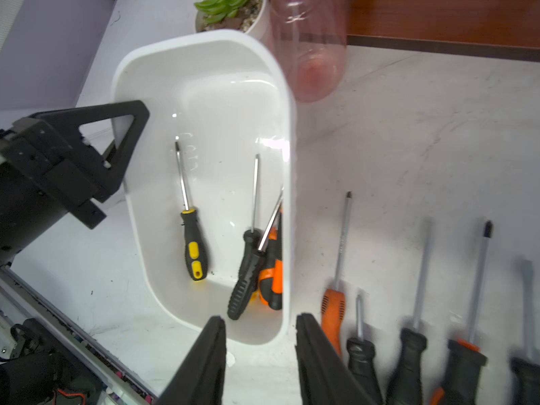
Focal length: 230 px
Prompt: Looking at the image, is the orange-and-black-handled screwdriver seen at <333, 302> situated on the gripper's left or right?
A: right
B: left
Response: A

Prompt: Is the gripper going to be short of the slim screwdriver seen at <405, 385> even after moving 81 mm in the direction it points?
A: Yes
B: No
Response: B

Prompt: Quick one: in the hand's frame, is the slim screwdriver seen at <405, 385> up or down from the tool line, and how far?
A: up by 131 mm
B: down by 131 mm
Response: B

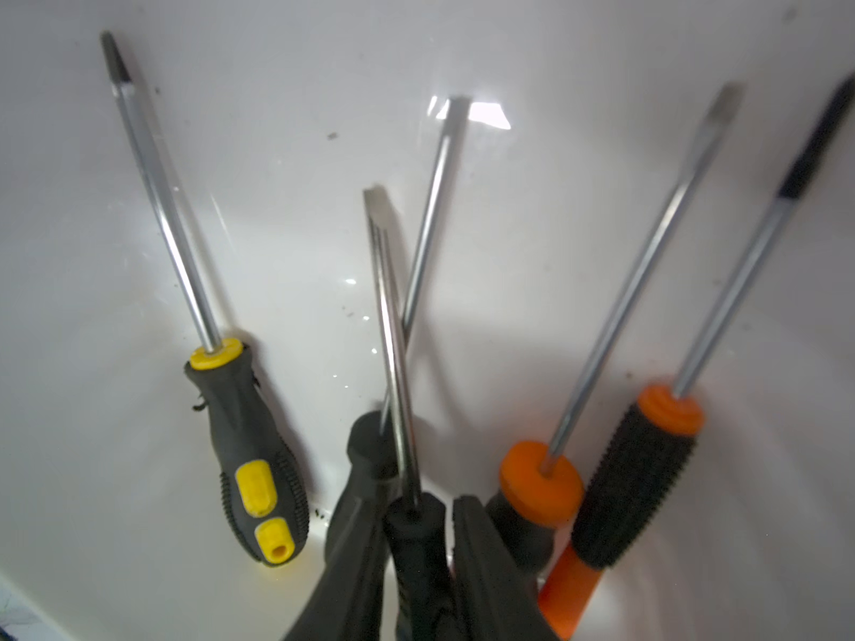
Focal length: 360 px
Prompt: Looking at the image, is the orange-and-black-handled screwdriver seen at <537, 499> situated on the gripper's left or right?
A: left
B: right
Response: B

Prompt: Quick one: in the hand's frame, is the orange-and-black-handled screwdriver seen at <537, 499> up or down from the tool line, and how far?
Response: up by 10 mm

